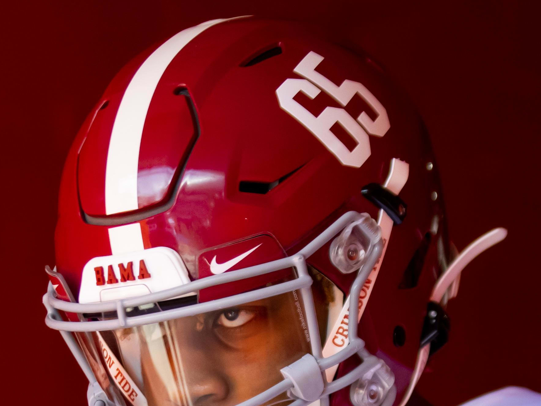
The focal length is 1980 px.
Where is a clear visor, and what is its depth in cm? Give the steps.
Location: (202, 369)
Edges: (102, 387), (309, 348)
Apparent size = sqrt((309 - 102)^2 + (387 - 348)^2) = 211 px
Real size: about 14.0 cm
Depth = focal length * real size / apparent size = 1980 * 14.0 / 211 = 131.4 cm
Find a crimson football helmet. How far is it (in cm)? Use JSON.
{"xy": [250, 268], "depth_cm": 128.1}
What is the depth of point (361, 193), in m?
1.341
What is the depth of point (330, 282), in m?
1.325
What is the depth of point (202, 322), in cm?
130.2
